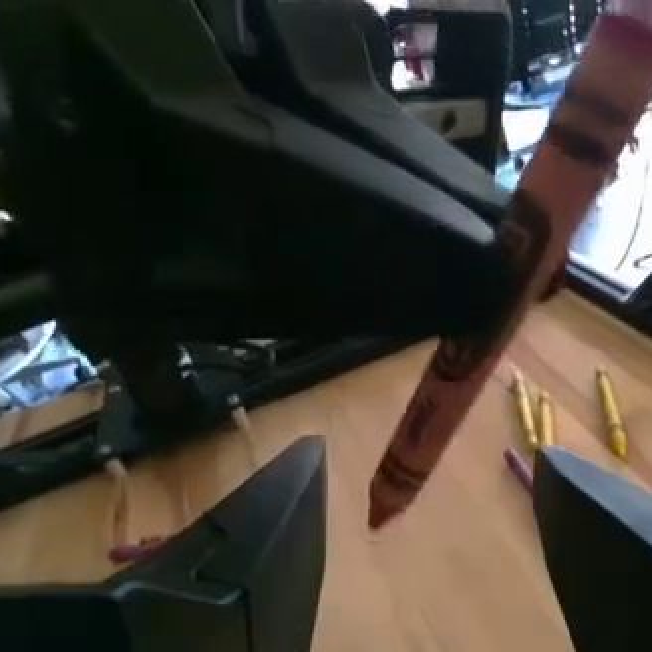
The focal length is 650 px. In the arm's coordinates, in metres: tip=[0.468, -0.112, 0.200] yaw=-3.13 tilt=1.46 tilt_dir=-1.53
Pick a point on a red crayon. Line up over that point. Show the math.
Red crayon: at (553, 177)
Where the gripper would land: (449, 465)
Error right in the image ≈ 0.022 m
Error up in the image ≈ -0.015 m, ignoring height (the point only appears above the landing spot because of the viewpoint)
Image right, in the arm's axes = (cos(yaw), sin(yaw)) = (cos(-3.13), sin(-3.13)) = (-1.000, -0.012)
Image up, in the arm's axes = (-sin(yaw), cos(yaw)) = (0.012, -1.000)
Move = error right × image right + error up × image up = 0.022 × (-1.000, -0.012) + (-0.015) × (0.012, -1.000) = (-0.022, 0.015) m
Goal = tip + move = (0.468, -0.112) + (-0.022, 0.015) = (0.446, -0.097) m
Length of the move = √((-0.022)² + 0.015²) = 0.027 m
Lined up before the move (within 0.02 m)? 0.027 ≥ 0.02, so no
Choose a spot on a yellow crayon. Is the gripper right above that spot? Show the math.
Yellow crayon: at (601, 376)
Where the gripper would land: (449, 465)
Error right in the image ≈ 0.097 m
Error up in the image ≈ 0.311 m
Image right, in the arm's axes = (cos(yaw), sin(yaw)) = (cos(-3.13), sin(-3.13)) = (-1.000, -0.012)
Image up, in the arm's axes = (-sin(yaw), cos(yaw)) = (0.012, -1.000)
Move = error right × image right + error up × image up = 0.097 × (-1.000, -0.012) + 0.311 × (0.012, -1.000) = (-0.093, -0.312) m
Goal = tip + move = (0.468, -0.112) + (-0.093, -0.312) = (0.375, -0.424) m
Length of the move = √((-0.093)² + (-0.312)²) = 0.326 m
Lined up (within 0.02 m)? 0.326 ≥ 0.02, so no
